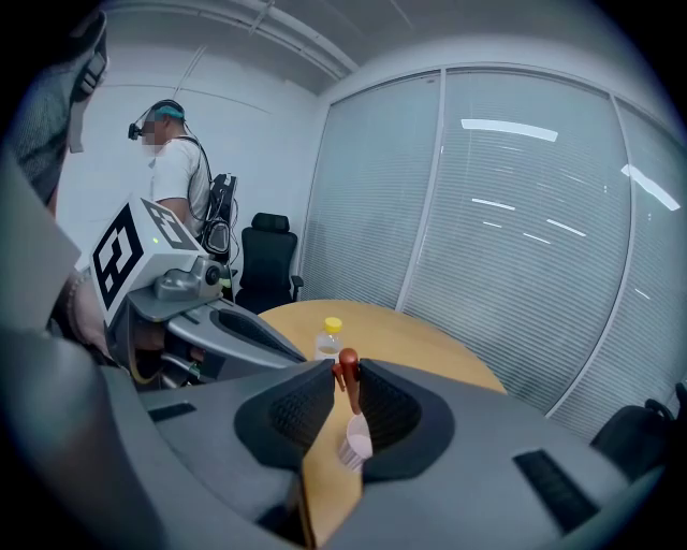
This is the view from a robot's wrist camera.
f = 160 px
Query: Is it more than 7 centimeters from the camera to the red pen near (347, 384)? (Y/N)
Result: Y.
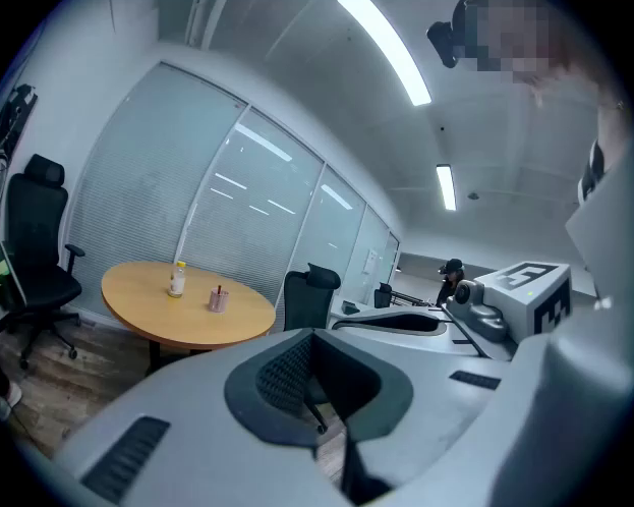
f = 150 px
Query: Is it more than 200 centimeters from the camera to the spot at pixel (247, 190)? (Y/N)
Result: N.
